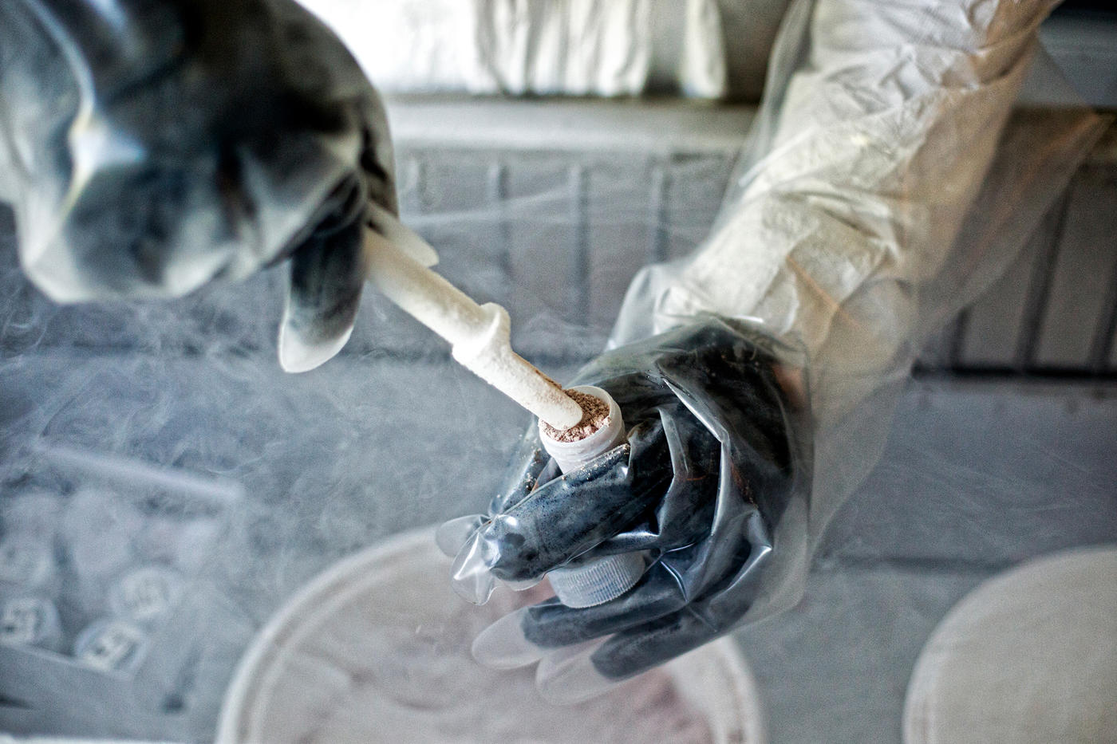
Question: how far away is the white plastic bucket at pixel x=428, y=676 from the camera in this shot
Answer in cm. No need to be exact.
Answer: 57 centimetres

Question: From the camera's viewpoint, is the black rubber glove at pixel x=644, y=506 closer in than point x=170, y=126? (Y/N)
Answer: N

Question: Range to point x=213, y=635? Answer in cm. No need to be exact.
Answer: 60 centimetres

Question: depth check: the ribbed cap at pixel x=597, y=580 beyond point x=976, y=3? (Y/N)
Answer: N

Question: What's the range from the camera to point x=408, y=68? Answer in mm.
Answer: 721 millimetres

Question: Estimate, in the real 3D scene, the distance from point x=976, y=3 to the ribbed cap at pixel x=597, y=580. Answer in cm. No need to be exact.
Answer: 36 centimetres

